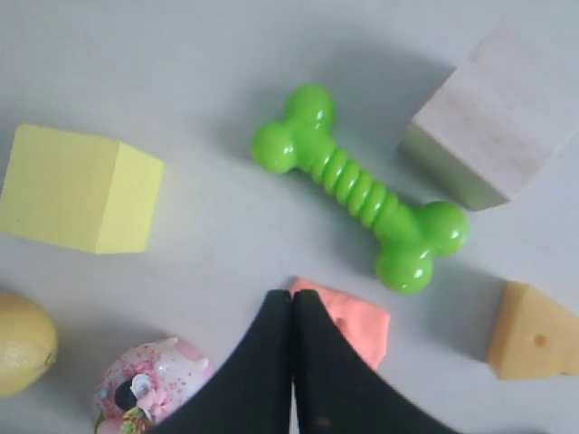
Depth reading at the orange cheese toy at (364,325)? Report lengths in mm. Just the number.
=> 263
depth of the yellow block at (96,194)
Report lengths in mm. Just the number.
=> 235
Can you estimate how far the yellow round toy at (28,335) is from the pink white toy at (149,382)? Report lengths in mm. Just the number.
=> 78
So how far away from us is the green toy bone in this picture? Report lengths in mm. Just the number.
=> 247
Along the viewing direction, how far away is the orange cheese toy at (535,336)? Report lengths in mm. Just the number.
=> 231
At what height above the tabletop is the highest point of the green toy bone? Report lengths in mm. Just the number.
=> 30
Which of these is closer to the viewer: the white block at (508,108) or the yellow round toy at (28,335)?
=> white block
